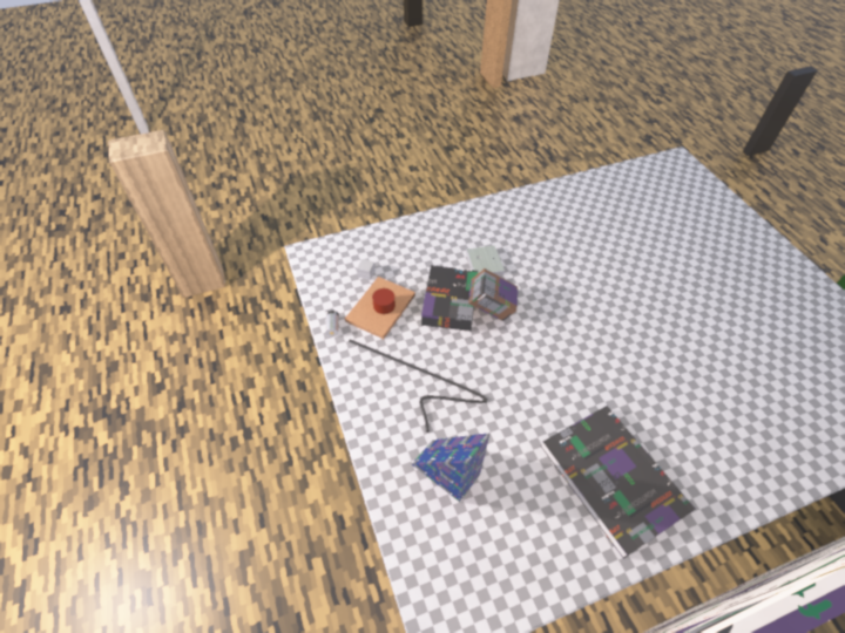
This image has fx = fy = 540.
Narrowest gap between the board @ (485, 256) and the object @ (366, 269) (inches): 8.3 inches
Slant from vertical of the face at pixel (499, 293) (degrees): 60 deg
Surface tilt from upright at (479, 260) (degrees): 89 deg
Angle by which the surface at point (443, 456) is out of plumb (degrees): 32 deg
